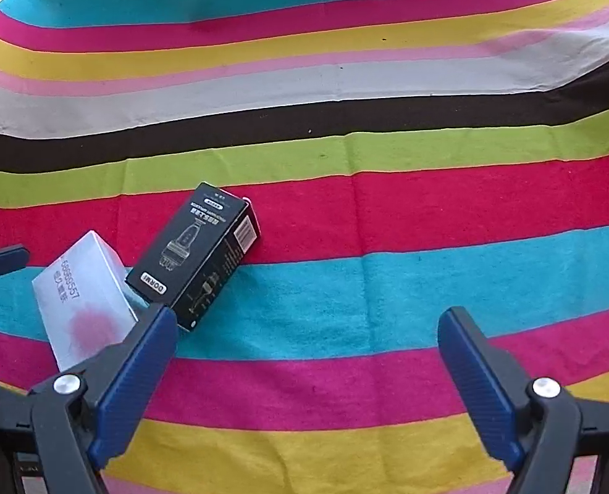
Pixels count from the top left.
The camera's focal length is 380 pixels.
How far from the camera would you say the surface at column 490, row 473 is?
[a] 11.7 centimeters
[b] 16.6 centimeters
b

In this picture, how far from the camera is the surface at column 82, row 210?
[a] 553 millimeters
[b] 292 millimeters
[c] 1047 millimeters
b

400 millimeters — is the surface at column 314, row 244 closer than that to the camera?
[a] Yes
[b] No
a

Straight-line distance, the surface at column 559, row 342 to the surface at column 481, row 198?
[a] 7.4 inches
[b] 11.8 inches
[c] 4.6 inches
c

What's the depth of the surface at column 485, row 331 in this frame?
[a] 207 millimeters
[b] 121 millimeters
a

